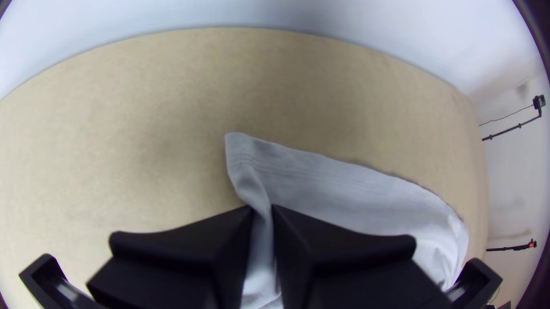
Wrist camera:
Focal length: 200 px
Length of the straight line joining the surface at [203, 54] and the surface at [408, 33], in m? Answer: 0.274 meters
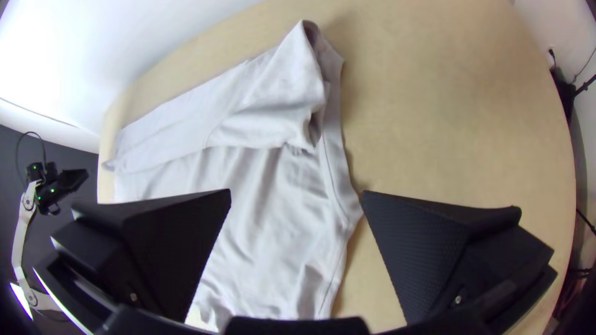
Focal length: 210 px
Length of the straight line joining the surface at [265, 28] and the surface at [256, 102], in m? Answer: 0.140 meters
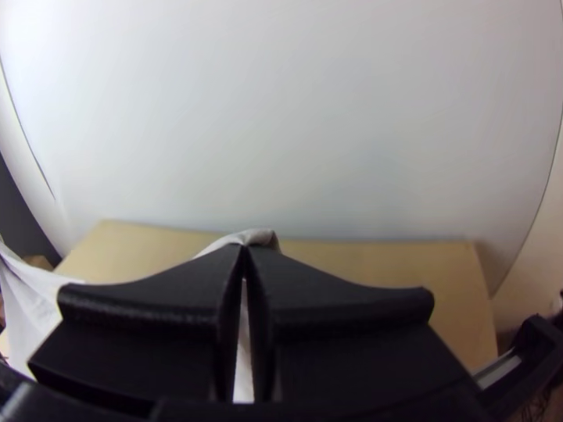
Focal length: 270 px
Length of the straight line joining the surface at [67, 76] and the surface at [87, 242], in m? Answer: 0.573 meters
